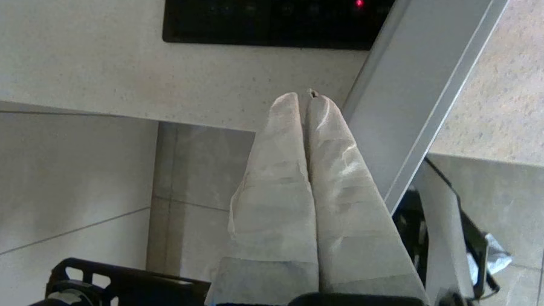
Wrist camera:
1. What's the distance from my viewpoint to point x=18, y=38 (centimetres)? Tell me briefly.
The distance between the lens and point x=18, y=38 is 54.6 centimetres.
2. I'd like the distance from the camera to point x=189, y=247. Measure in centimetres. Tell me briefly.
Point x=189, y=247 sits 149.6 centimetres from the camera.
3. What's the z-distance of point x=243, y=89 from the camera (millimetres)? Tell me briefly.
Looking through the camera, point x=243, y=89 is about 434 millimetres away.
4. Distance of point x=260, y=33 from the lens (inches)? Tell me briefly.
Point x=260, y=33 lies at roughly 16.5 inches from the camera.
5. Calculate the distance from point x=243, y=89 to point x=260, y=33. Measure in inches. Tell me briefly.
The direct distance between point x=243, y=89 and point x=260, y=33 works out to 2.5 inches.
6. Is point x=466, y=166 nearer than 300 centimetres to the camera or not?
Yes.
